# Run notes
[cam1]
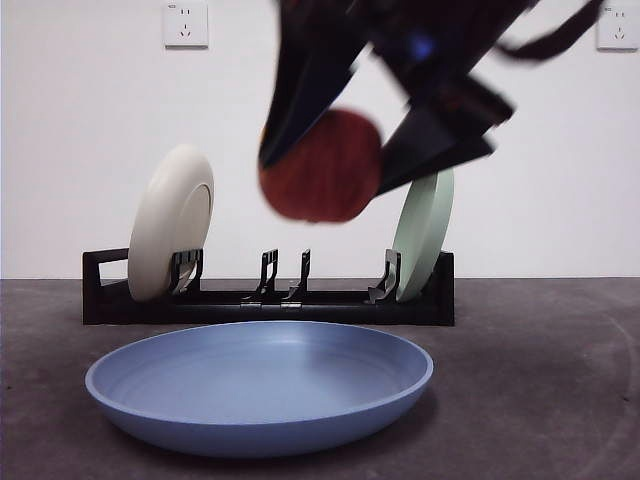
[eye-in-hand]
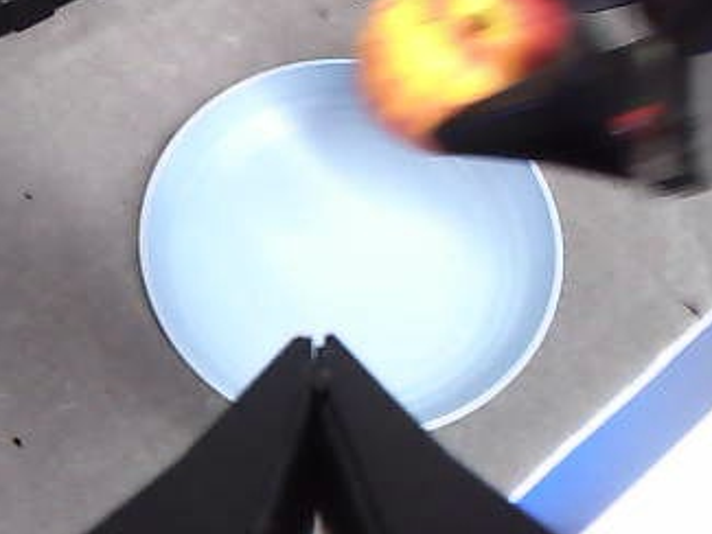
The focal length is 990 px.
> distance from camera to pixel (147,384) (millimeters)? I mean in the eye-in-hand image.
454
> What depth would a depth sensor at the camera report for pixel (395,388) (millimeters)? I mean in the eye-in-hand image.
460
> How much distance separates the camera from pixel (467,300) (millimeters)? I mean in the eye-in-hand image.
480
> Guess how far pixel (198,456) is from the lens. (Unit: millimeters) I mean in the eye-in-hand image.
98
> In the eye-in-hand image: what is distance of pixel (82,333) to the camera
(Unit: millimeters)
460
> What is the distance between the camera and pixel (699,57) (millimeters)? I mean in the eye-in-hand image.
292
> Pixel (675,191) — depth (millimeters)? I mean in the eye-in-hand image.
310
